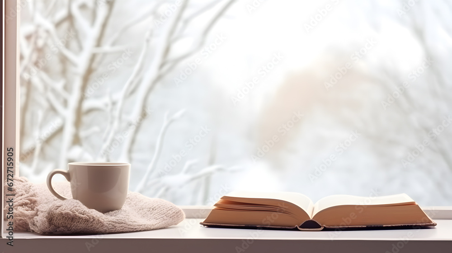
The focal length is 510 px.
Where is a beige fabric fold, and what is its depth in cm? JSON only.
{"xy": [83, 217], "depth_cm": 65.4}
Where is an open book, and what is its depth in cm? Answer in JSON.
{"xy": [316, 211], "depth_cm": 73.0}
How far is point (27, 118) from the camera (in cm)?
95.4
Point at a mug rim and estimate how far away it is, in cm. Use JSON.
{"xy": [98, 163], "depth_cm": 72.5}
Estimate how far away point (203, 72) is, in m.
0.971
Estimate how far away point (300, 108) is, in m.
0.954
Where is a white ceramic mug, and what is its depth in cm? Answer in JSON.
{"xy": [96, 184], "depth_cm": 69.4}
